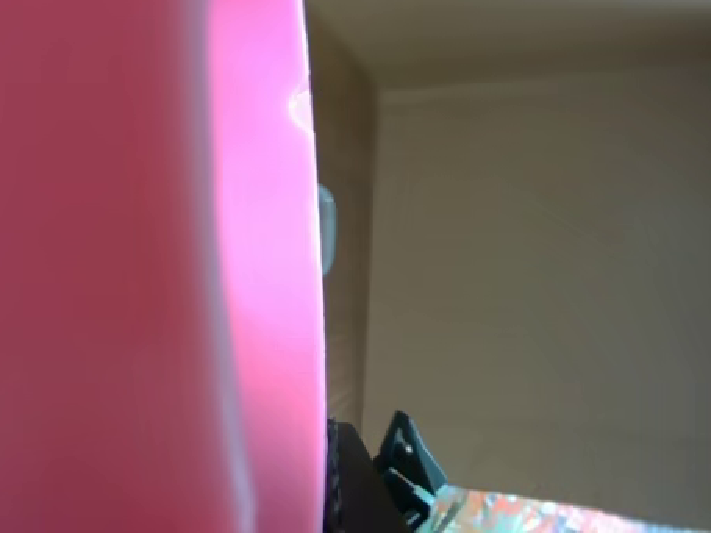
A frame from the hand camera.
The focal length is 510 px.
- Estimate depth: point (430,86). No need to be exact.
- about 41 in
- Estimate depth: point (36,160). No need to be exact.
- about 3 in
- how much deeper in the frame is point (708,110) than point (217,280)
No need to be exact.
- about 34 in
- Is point (3,114) farther from the camera than point (339,36), or is it the other way around?
- point (339,36)
